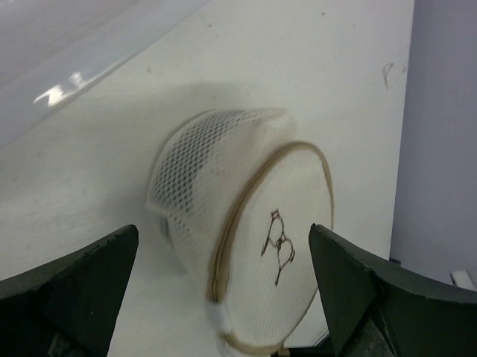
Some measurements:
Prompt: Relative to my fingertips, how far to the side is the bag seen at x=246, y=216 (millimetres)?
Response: Close to 10 mm to the right.

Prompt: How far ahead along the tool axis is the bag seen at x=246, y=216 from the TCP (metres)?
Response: 0.020 m or so.

